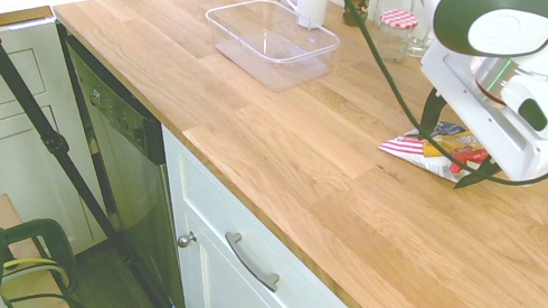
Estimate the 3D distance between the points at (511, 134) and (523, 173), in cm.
4.2
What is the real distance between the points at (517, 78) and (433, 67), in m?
0.14
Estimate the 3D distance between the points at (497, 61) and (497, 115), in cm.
7.7
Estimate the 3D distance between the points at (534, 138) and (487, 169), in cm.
9.4
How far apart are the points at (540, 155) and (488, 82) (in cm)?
8.8
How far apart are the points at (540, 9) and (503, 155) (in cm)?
19.6
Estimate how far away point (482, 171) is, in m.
0.53
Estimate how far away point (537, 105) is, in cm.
41.3
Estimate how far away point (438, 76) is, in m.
0.54
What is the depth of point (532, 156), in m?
0.45
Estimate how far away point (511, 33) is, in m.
0.35
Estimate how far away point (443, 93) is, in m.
0.54
